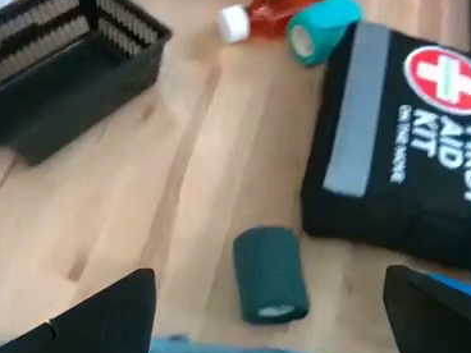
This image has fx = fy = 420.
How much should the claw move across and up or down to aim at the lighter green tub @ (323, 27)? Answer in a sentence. Jog 57 millimeters right and 85 millimeters up.
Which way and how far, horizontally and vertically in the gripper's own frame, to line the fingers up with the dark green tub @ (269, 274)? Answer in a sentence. You'd move 6 millimeters right and 63 millimeters down.
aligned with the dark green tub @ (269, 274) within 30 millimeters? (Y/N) N
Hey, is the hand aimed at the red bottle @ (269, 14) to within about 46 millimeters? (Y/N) N
